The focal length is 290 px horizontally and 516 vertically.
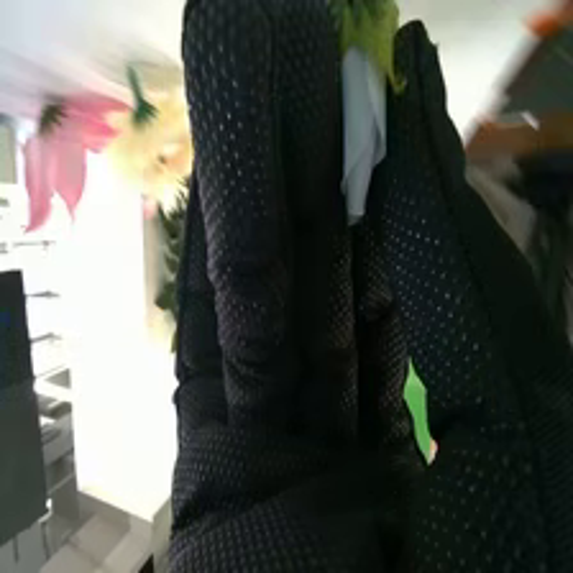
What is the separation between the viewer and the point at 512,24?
11.7cm

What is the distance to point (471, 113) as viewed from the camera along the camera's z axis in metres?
0.206

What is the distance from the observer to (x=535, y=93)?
17.5 cm

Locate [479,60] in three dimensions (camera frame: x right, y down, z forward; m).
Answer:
(0.094, -0.063, 0.142)

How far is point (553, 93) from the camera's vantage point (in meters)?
0.175

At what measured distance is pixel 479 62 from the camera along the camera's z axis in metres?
0.145

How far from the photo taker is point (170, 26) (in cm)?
11.2

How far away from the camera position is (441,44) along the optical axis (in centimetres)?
13.1

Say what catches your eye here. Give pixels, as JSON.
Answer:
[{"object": "cream flower", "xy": [152, 141]}, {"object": "pink flower", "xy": [57, 154]}, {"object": "white flower", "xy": [361, 129]}]

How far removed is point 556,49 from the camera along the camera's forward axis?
0.133 m
